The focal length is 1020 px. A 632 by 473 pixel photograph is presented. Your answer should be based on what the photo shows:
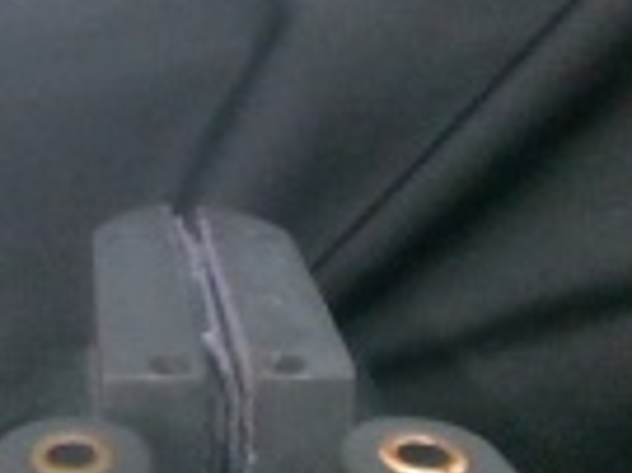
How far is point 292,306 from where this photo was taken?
0.292 feet

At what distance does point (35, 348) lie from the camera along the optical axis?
0.428 ft

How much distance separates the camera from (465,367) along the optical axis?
0.127 meters

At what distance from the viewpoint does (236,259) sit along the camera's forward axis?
0.095 meters

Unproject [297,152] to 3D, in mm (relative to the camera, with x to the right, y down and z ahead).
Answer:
(-3, -12, 144)

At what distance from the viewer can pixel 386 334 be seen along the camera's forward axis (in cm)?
13.0

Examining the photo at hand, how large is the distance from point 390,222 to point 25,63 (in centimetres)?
6.5

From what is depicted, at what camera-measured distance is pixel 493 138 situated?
0.144m

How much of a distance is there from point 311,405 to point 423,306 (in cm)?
5.4

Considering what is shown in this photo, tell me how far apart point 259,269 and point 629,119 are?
0.077 meters

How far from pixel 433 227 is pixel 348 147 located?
0.017m

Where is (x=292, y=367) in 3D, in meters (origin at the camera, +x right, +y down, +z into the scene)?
(-0.002, 0.010, 0.082)

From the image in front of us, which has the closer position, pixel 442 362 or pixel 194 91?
pixel 442 362

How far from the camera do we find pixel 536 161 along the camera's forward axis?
0.476 feet

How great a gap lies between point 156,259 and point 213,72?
6.7 centimetres

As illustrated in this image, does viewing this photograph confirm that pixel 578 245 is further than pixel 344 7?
No

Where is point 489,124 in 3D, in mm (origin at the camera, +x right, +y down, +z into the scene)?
(22, -15, 145)

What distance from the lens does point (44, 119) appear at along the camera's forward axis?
0.153 metres

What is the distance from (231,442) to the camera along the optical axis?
8.2 cm
